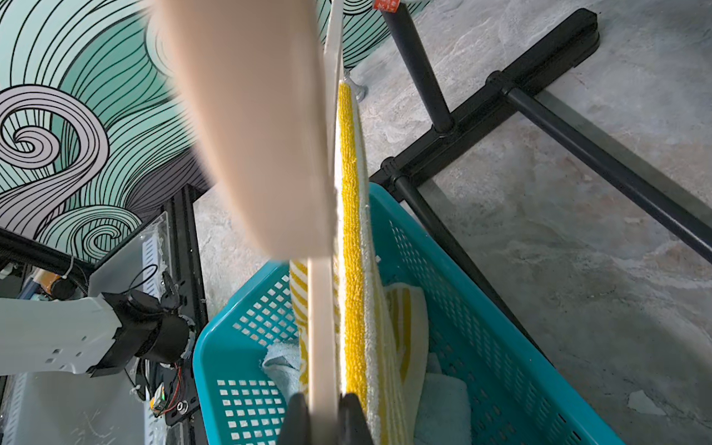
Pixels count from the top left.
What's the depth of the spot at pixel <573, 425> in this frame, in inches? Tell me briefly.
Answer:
From the lens, the spot at pixel <573, 425> is about 9.7 in away.
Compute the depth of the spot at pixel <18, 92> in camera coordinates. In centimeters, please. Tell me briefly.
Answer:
The spot at pixel <18, 92> has a depth from the camera of 49.2 cm.
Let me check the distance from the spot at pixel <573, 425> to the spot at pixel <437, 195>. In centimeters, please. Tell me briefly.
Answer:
The distance from the spot at pixel <573, 425> to the spot at pixel <437, 195> is 26.8 cm.
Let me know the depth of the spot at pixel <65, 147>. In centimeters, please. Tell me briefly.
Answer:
Seen from the camera, the spot at pixel <65, 147> lies at a depth of 57.3 cm.
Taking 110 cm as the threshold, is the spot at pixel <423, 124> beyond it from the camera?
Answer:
no
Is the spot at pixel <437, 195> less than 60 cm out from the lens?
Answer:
yes
